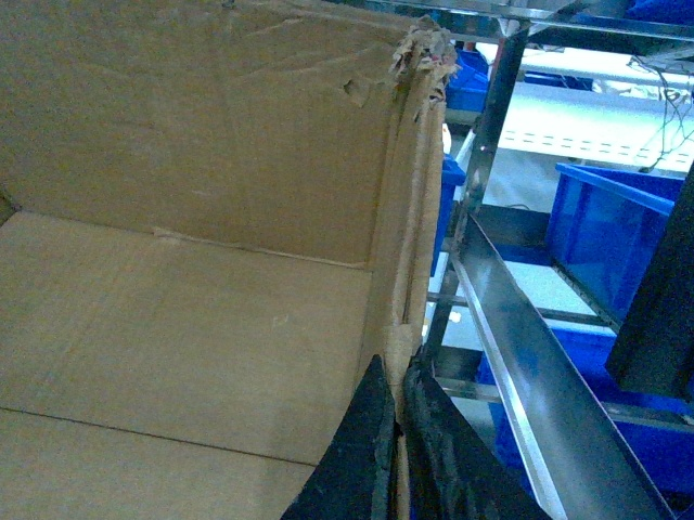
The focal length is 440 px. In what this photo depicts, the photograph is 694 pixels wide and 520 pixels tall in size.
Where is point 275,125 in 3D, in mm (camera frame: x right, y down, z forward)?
(-41, -77, 232)

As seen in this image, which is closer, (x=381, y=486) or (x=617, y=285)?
(x=381, y=486)

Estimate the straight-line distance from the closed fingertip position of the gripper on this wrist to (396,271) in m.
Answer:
0.025

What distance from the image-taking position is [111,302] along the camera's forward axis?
0.298m

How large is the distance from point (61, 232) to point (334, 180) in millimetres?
225

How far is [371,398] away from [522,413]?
16.59 inches

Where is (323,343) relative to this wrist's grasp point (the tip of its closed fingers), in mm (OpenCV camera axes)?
(-28, 27, 186)

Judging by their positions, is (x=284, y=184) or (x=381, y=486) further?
(x=284, y=184)

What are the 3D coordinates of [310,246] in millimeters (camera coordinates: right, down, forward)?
(-30, -16, 312)

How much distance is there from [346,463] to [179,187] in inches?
10.13

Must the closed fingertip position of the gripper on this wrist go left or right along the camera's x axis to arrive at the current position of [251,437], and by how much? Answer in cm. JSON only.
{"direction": "left", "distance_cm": 6.7}

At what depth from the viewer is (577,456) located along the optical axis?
0.337 m

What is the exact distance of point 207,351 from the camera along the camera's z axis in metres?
0.281

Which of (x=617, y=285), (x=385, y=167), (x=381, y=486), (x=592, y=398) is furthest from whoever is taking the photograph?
(x=617, y=285)

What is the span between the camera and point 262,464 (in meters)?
0.239

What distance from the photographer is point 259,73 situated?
0.208 metres

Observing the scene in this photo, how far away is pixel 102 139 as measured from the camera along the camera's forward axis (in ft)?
0.842

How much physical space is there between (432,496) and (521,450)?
39.0 cm

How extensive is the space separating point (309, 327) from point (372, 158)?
12.3 centimetres

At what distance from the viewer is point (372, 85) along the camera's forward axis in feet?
0.661

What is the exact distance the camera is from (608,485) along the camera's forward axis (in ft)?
0.969

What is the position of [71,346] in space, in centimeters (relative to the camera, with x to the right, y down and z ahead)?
(-18.0, 5.0, 27.6)

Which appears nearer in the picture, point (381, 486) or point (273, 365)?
point (381, 486)

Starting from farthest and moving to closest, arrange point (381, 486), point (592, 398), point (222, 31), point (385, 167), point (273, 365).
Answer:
point (592, 398)
point (273, 365)
point (385, 167)
point (222, 31)
point (381, 486)

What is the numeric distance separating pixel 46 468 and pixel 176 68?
0.216 metres

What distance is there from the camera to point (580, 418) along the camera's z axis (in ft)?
1.121

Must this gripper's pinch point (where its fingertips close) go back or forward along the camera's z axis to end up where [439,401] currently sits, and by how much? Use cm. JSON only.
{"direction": "back", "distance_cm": 2.1}
